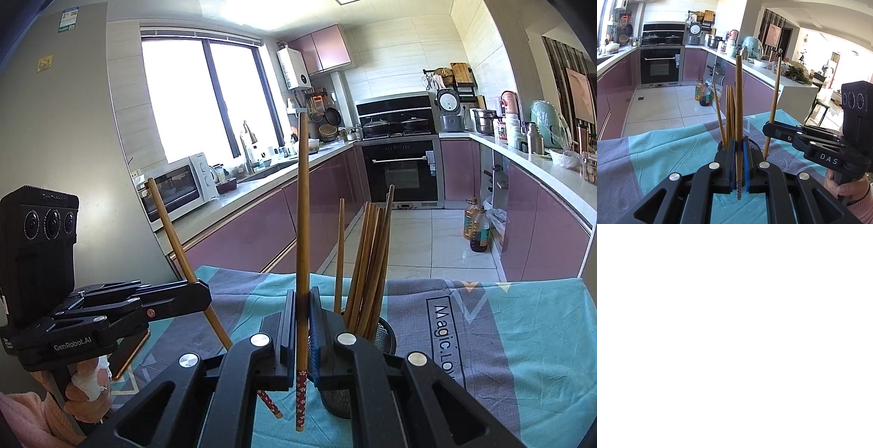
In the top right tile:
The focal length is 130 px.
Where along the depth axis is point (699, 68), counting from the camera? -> 221.5cm
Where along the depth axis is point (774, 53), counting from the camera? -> 125.8cm
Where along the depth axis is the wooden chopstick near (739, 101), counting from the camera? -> 11.3cm
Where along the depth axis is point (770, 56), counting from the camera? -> 128.8cm
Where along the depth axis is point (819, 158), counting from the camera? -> 9.9cm
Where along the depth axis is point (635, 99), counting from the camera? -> 154.0cm
